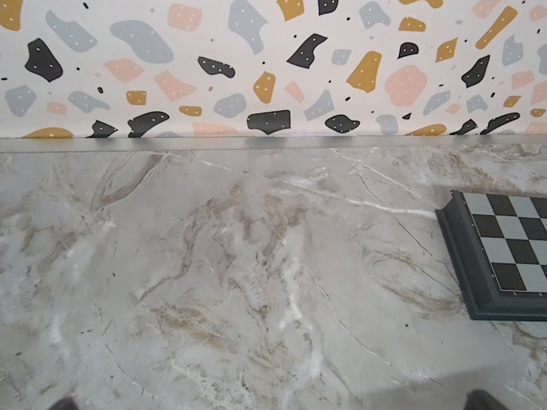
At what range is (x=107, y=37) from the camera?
1.190 ft

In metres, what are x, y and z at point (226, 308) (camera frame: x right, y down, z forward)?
(-0.043, 0.086, 0.350)

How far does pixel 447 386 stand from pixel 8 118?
504 millimetres

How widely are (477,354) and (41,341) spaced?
15.02 inches

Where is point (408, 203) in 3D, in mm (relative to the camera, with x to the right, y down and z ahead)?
(156, -2, 449)

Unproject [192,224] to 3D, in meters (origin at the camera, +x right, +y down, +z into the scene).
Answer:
(-0.082, 0.019, 0.389)

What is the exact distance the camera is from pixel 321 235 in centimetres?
40.7

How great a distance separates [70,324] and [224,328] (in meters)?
0.13

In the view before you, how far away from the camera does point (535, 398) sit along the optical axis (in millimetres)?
353

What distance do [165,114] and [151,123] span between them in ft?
0.07

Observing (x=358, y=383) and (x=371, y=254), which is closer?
(x=358, y=383)

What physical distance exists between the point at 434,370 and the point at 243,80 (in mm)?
331

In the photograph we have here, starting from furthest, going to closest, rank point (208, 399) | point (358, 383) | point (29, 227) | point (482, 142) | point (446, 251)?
point (482, 142)
point (446, 251)
point (29, 227)
point (358, 383)
point (208, 399)

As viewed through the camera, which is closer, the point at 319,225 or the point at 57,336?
the point at 57,336

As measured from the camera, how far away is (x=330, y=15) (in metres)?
0.38

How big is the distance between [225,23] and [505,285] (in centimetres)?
35.5

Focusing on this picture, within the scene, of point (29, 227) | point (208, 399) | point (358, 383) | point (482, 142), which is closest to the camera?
point (208, 399)

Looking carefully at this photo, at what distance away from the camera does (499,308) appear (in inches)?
14.99

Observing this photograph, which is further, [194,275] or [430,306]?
[430,306]

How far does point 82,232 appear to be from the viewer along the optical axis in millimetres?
366

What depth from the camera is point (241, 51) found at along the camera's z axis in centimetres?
39.9

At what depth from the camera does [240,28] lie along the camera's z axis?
0.38 m

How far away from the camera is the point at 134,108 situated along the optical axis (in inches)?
16.96
